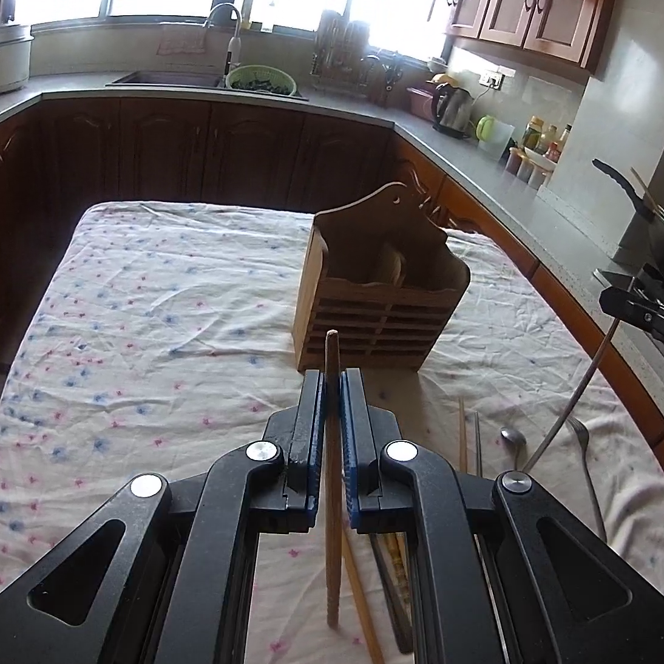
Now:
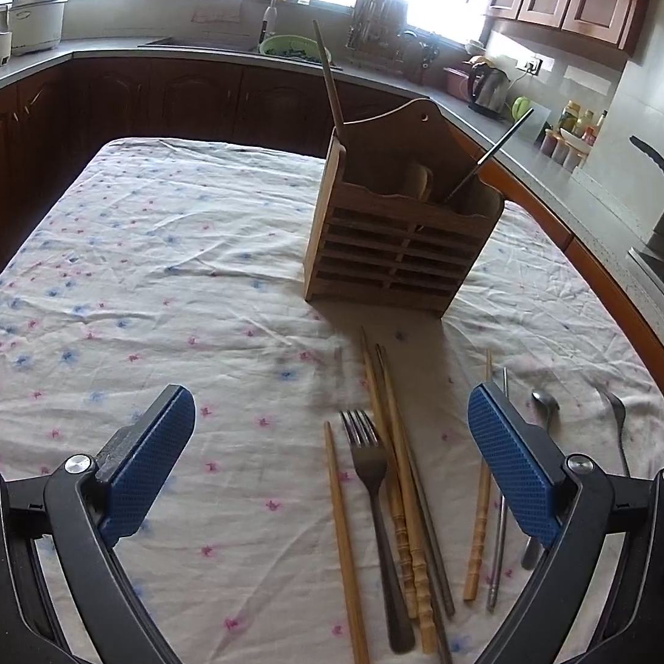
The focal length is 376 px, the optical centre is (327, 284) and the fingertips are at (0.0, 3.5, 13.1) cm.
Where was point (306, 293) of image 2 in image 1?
[298, 364]
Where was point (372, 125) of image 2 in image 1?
[348, 213]
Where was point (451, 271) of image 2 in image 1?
[424, 335]
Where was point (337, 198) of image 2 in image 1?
[322, 291]
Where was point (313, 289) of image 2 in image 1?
[304, 362]
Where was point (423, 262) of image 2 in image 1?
[399, 332]
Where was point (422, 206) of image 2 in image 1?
[397, 289]
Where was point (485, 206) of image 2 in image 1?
[453, 277]
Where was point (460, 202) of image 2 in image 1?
[430, 273]
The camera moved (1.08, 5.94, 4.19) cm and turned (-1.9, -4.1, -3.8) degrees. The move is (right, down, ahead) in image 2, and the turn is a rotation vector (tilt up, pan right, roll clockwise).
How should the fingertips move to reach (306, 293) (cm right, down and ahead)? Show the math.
Match in image 1: (298, 364)
Lens distortion: small
With the camera's turn undone = (298, 364) rotated by (1.9, 4.1, 3.8) degrees = (320, 350)
Disparity in y = 350 - 293 = 57 px
Pixels from centre = 350 - 284 = 66 px
Depth = (focal length * move down - pixels from centre * move ahead) / disparity = (376 * 5.94 - 66 * 4.19) / 57 = (2233.44 - 276.54) / 57 = 1956.9 / 57 = 34.3 cm
Right of the camera = (x - centre x) * depth / focal length = (306 - 327) * 34.3 / 376 = -1.9 cm
Down from the camera = (y - centre y) * depth / focal length = (293 - 284) * 34.3 / 376 = 0.8 cm
Offset = (right, down, depth) - fingertips = (-1.9, 0.8, 34.3) - (0.0, 3.5, 13.1) = (-1.9, -2.7, 21.2) cm
Between the fingers? no
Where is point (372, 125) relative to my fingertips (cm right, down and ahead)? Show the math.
Match in image 1: (348, 213)
Lens distortion: too large to triangulate
Depth by eye: about 29.9 cm
Right of the camera: about 3.9 cm
Down from the camera: about -13.5 cm
Offset = (right, down, depth) - fingertips = (3.9, -13.5, 29.9) - (0.0, 3.5, 13.1) = (3.9, -17.0, 16.8) cm
Between the fingers? no
